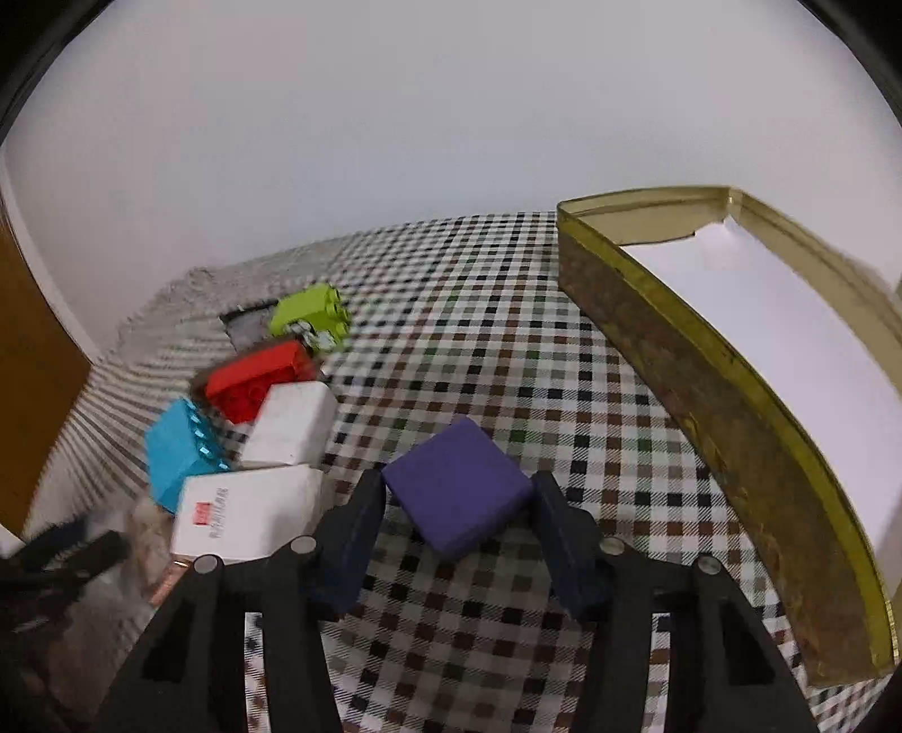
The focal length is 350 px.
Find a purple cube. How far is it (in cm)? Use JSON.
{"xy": [455, 482], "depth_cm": 10.8}
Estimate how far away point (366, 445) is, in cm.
15.3
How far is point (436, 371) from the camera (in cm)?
17.5
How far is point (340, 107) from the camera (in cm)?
23.9
